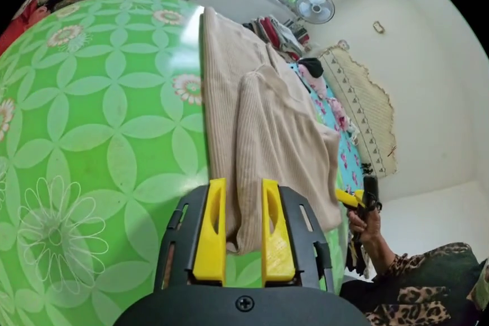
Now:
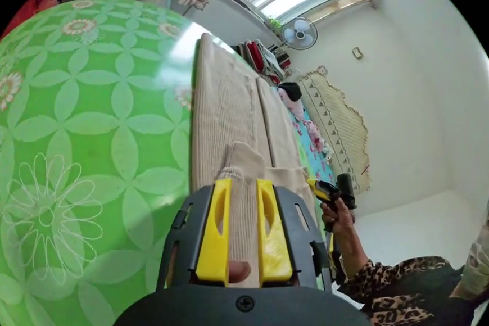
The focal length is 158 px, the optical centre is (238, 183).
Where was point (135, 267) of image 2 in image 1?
[142, 277]
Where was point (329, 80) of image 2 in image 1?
[351, 55]
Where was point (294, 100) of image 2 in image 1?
[316, 77]
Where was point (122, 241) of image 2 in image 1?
[128, 253]
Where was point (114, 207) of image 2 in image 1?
[116, 221]
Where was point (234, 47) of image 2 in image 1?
[246, 25]
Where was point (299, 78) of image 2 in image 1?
[320, 54]
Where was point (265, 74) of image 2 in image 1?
[282, 51]
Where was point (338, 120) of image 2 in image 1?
[363, 98]
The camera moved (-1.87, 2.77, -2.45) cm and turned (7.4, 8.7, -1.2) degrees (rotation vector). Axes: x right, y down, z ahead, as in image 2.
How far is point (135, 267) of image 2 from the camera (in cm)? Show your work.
Match in image 1: (142, 277)
Lens distortion: too large to triangulate
Depth ≈ 12.6 cm
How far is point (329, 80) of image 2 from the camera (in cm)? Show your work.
Match in image 1: (351, 55)
Lens distortion: too large to triangulate
Depth ≈ 210.5 cm
